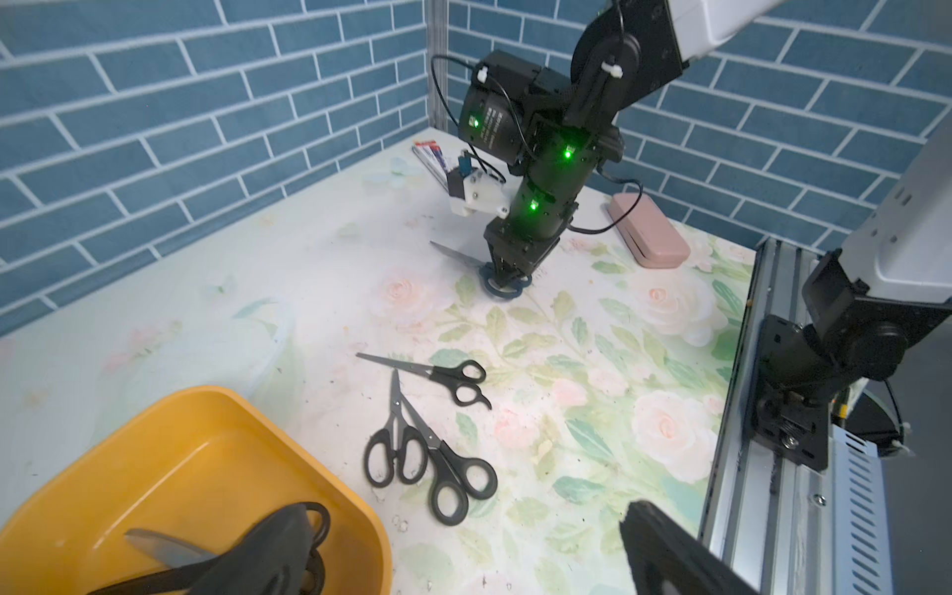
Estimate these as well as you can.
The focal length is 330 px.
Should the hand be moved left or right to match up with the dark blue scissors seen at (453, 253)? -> left
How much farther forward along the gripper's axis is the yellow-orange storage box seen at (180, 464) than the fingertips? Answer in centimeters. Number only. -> 14.6
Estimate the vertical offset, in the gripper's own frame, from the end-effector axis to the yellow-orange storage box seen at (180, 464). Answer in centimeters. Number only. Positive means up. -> -15.2
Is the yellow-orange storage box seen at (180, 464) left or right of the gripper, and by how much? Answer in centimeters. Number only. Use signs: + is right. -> -25.1
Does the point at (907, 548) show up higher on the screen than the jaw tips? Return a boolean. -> false
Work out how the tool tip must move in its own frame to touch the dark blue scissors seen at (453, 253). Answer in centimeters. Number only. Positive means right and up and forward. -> -1.7, -5.5, 41.5
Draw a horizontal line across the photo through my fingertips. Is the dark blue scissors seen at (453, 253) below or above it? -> above
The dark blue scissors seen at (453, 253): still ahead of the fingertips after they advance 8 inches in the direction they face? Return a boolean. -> true
